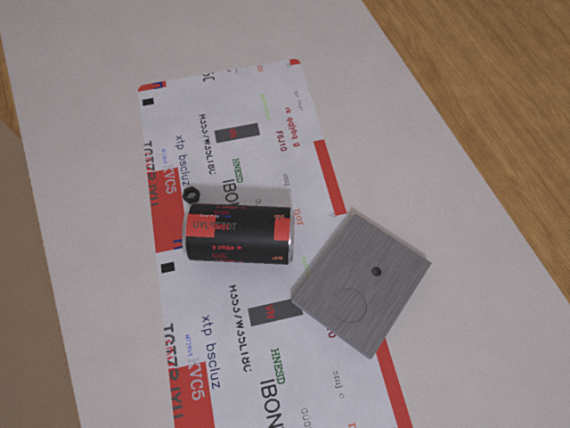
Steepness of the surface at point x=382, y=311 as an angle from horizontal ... 0°
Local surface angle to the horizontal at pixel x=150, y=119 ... 0°
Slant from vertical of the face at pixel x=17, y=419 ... 0°
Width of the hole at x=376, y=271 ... 1.2 cm
